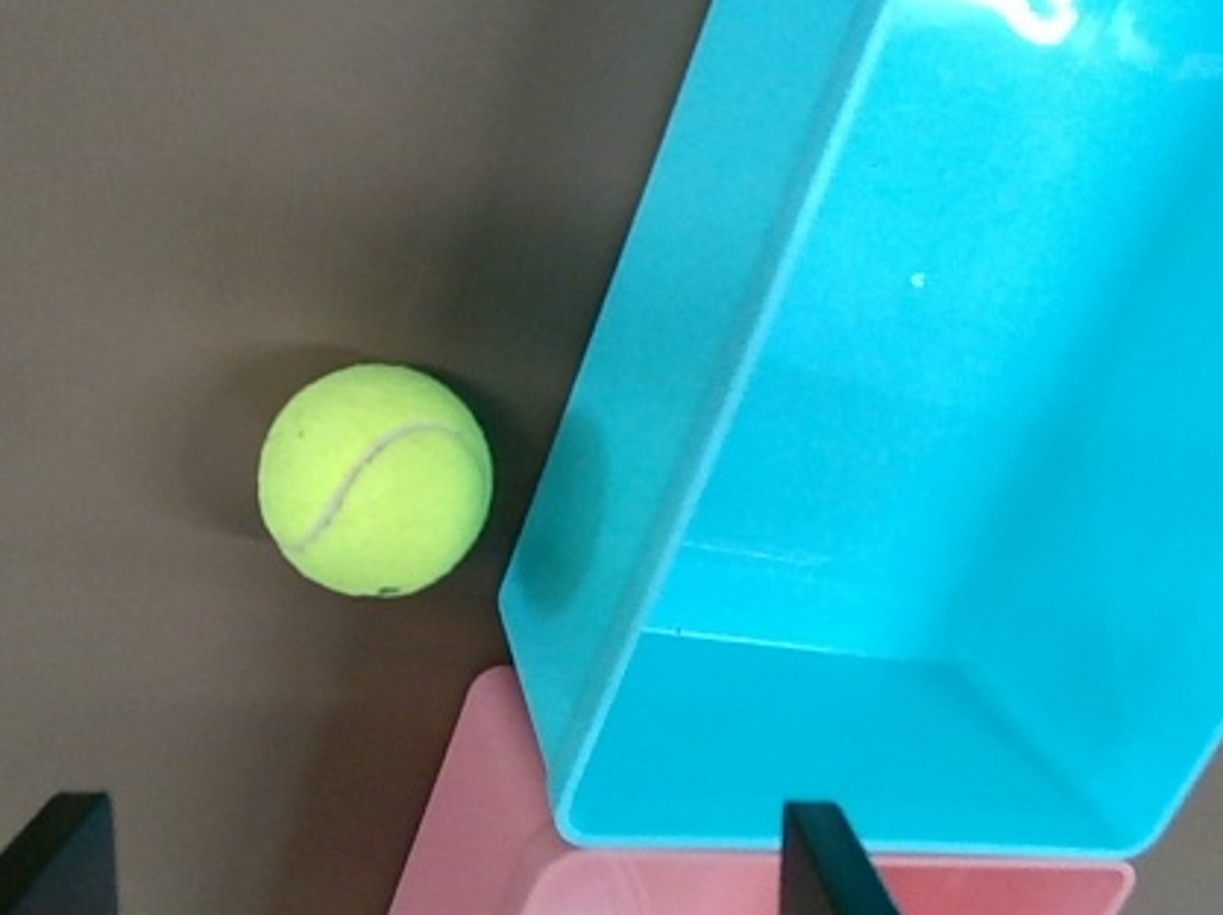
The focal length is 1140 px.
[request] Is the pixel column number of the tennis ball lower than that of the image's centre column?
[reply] yes
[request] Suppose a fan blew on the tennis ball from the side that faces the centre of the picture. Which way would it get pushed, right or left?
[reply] left
